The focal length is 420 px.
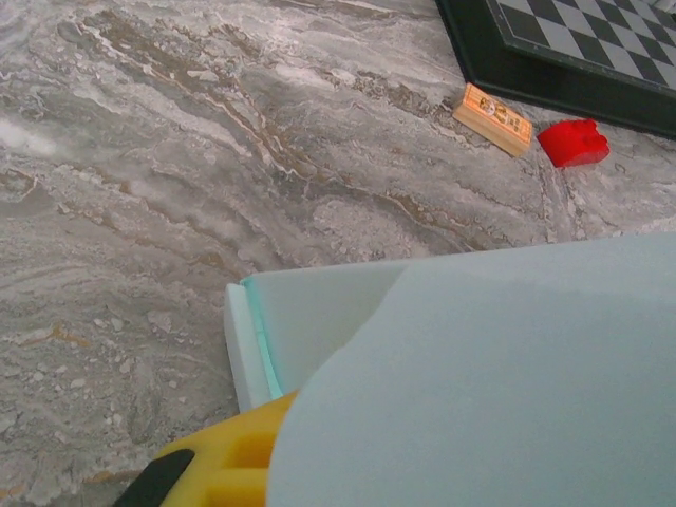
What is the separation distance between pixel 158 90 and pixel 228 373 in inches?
5.97

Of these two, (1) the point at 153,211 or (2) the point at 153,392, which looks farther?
(1) the point at 153,211

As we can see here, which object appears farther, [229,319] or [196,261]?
[196,261]

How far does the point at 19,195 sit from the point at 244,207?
91 millimetres

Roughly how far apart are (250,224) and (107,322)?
7.5cm

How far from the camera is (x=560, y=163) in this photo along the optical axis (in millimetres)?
327

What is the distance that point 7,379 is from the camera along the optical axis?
13.9cm

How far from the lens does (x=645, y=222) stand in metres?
0.343

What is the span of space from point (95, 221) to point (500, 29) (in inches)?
11.89

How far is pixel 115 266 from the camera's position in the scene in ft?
0.554

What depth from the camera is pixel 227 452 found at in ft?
0.212

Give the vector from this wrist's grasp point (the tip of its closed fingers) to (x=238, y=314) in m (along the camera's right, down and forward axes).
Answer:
(-0.042, -0.012, 0.068)

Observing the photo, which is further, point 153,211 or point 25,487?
point 153,211

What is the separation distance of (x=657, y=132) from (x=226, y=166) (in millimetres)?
447

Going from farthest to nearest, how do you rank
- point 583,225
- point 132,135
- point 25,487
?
point 583,225 > point 132,135 > point 25,487

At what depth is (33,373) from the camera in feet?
0.468

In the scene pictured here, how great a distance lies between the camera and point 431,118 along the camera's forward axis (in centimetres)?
29.5

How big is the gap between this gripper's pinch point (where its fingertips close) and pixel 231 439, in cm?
3.2

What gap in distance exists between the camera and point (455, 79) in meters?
0.330

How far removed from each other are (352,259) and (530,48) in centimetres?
23.4

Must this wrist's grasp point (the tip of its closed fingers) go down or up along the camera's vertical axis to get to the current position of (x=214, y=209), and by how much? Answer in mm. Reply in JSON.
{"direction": "up", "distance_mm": 56}

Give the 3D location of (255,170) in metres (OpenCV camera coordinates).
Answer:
(-0.046, -0.044, 0.217)

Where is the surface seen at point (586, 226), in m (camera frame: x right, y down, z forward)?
(0.182, -0.021, 0.308)

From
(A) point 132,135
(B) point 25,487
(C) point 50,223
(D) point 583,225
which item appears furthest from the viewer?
(D) point 583,225

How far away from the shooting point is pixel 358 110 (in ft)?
0.882

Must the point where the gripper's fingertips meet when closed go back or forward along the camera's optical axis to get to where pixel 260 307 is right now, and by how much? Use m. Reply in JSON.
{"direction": "forward", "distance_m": 0.068}

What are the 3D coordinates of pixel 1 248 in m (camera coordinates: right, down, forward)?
(-0.130, -0.002, 0.156)
